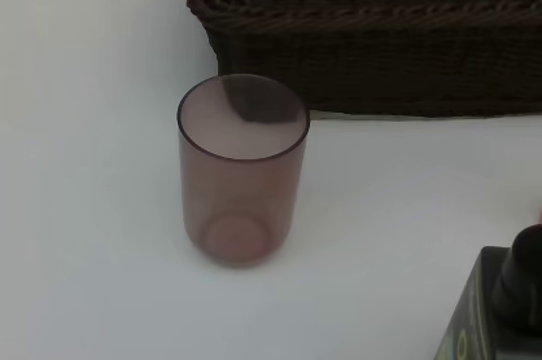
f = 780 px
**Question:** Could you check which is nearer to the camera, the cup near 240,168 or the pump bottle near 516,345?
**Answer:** the pump bottle

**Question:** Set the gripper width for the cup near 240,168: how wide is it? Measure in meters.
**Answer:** ~0.063 m

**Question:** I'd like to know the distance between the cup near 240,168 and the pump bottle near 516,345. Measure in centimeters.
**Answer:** ~15.4 cm

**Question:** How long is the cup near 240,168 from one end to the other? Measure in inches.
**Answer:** ~4.4 in

